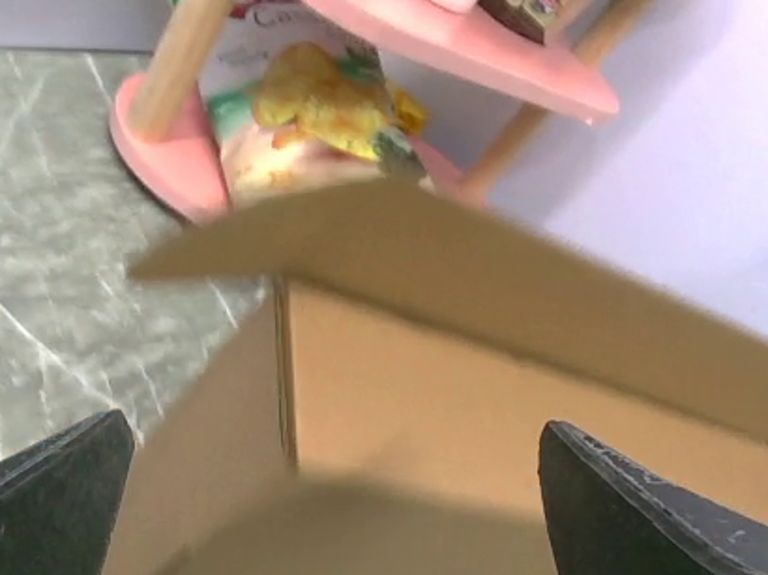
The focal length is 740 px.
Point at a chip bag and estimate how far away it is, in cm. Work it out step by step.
Location: (306, 113)
Edge pixels: (203, 93), (382, 77)
Size in the image = √((382 − 203)² + (93 − 77)²) = 180 px
True size ≈ 13.0 cm
Depth = focal length × true size / size in the image = 740 × 13.0 / 180 = 53.4 cm
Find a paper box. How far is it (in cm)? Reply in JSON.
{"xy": [330, 512], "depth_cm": 20.9}
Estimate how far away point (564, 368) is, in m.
0.261
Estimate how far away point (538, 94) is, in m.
0.525
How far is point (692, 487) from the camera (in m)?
0.279
